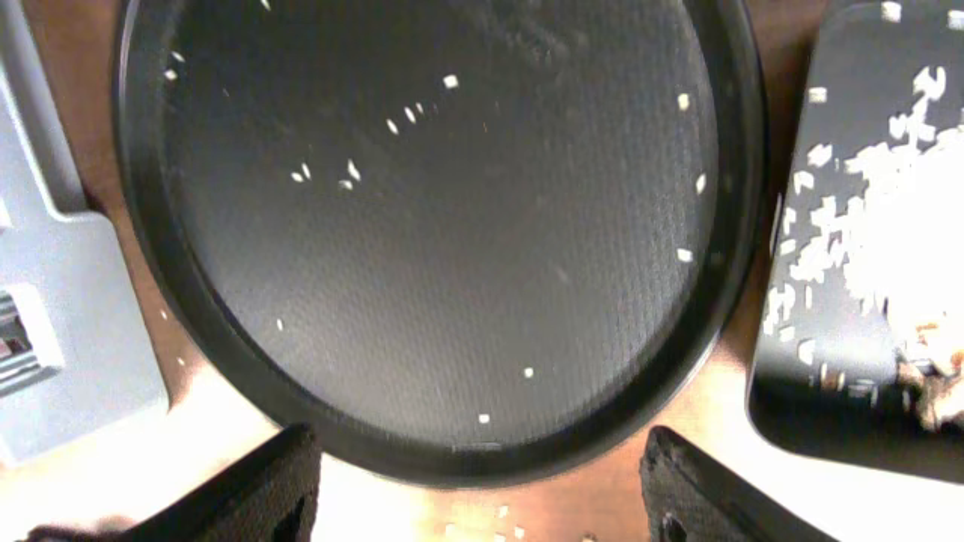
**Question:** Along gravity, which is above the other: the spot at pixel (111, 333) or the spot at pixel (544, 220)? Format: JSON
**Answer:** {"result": "spot at pixel (111, 333)"}

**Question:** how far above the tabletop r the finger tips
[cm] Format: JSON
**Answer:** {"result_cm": 16.7}

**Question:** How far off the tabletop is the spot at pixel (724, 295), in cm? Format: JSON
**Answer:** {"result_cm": 1.5}

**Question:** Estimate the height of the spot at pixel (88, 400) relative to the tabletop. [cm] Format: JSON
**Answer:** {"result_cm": 5.1}

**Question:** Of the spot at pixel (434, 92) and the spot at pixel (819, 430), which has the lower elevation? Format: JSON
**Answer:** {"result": "spot at pixel (434, 92)"}

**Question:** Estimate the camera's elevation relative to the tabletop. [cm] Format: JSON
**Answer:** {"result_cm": 24.2}

